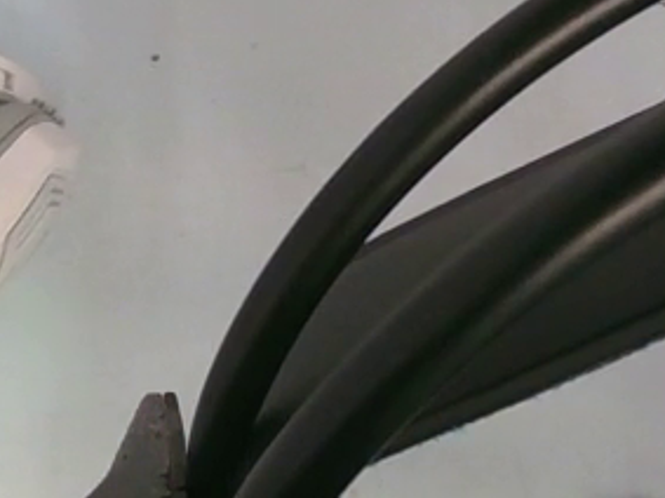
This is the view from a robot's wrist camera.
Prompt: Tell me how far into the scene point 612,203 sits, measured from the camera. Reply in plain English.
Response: It's 7.7 cm away.

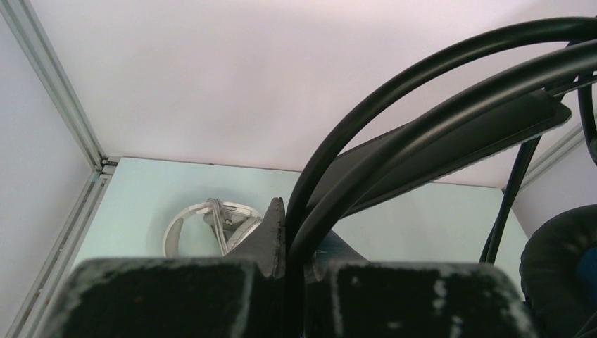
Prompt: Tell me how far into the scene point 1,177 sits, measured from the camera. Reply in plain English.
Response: It's 50.5 cm away.

